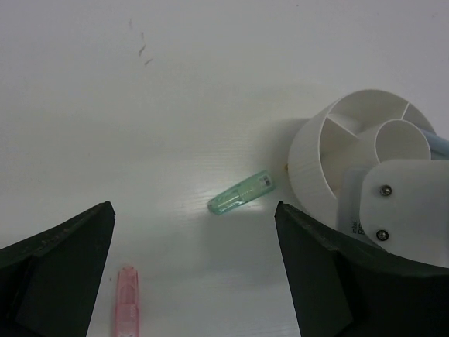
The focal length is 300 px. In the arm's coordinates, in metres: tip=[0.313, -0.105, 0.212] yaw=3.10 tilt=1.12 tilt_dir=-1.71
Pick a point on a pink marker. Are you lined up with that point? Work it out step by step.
Pink marker: pixel (127, 309)
Spot straight below the gripper: (165, 231)
Offset right in the picture ≈ -0.039 m
Offset up in the picture ≈ -0.081 m
Picture right, in the arm's axes = (cos(yaw), sin(yaw)) = (cos(3.10), sin(3.10)) = (-0.999, 0.042)
Picture up, in the arm's axes = (-sin(yaw), cos(yaw)) = (-0.042, -0.999)
Move = offset right · picture right + offset up · picture up = -0.039 · (-0.999, 0.042) + (-0.081) · (-0.042, -0.999) = (0.042, 0.079) m
New position = tip + move = (0.313, -0.105) + (0.042, 0.079) = (0.355, -0.026) m
Length of the move = √(0.042² + 0.079²) = 0.089 m
Lined up (within 0.02 m)? 0.089 ≥ 0.02, so no
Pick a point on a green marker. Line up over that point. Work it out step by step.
Green marker: pixel (241, 193)
Spot straight below the gripper: (165, 231)
Offset right in the picture ≈ 0.087 m
Offset up in the picture ≈ 0.044 m
Picture right, in the arm's axes = (cos(yaw), sin(yaw)) = (cos(3.10), sin(3.10)) = (-0.999, 0.042)
Picture up, in the arm's axes = (-sin(yaw), cos(yaw)) = (-0.042, -0.999)
Move = offset right · picture right + offset up · picture up = 0.087 · (-0.999, 0.042) + 0.044 · (-0.042, -0.999) = (-0.089, -0.040) m
New position = tip + move = (0.313, -0.105) + (-0.089, -0.040) = (0.224, -0.145) m
Length of the move = √((-0.089)² + (-0.040)²) = 0.098 m
Lined up to begin with (within 0.02 m)? 0.098 ≥ 0.02, so no
